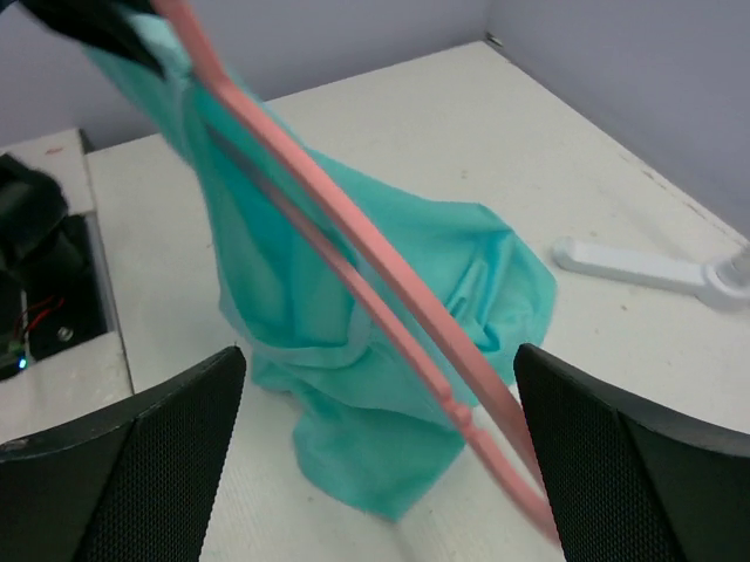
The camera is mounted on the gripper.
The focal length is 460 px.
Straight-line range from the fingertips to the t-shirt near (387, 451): 286 mm.
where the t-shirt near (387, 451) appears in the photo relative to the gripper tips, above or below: Below.
